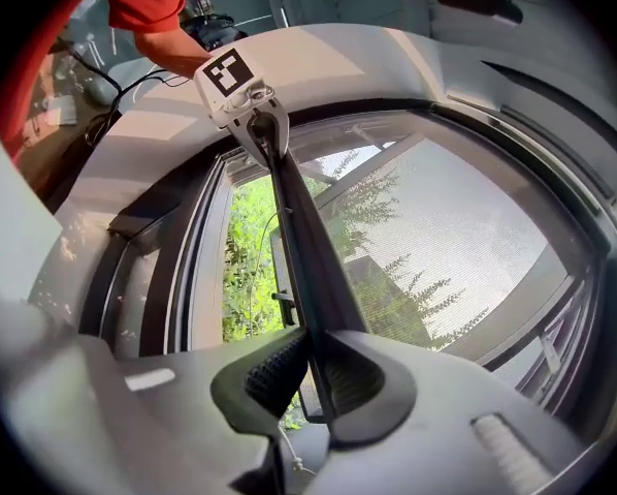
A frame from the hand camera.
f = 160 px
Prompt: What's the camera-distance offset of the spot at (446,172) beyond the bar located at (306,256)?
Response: 0.227 metres

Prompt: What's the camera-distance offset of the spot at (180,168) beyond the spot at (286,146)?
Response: 0.140 metres

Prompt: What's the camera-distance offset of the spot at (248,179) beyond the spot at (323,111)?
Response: 0.129 metres

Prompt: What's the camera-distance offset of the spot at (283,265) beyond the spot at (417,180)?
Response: 0.174 metres

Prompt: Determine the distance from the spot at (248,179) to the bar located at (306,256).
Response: 0.483 metres

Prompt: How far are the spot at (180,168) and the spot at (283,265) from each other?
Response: 0.483 metres

